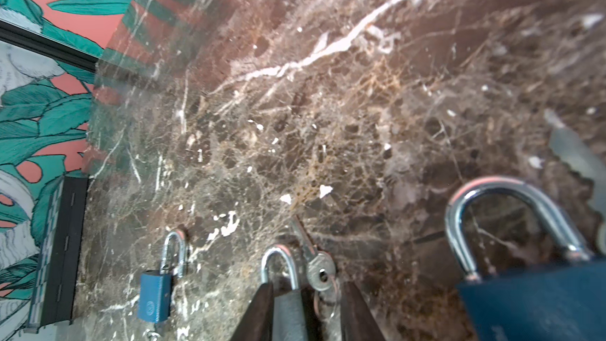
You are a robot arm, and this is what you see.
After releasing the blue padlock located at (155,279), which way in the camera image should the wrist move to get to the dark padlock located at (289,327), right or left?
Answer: right
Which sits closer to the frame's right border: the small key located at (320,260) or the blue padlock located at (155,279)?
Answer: the small key
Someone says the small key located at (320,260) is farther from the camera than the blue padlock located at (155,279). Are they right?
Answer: no
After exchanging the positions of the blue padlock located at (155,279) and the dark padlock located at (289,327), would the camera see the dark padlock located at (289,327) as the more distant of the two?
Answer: yes
